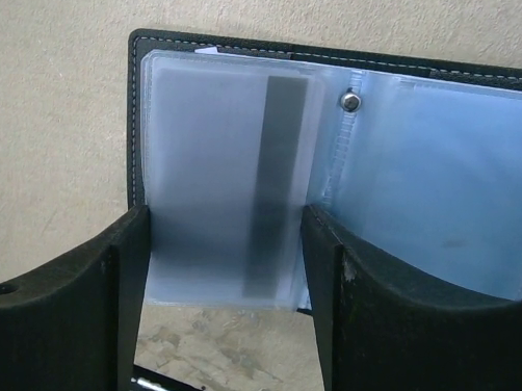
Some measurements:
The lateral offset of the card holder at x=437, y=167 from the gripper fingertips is 0.07 meters right.
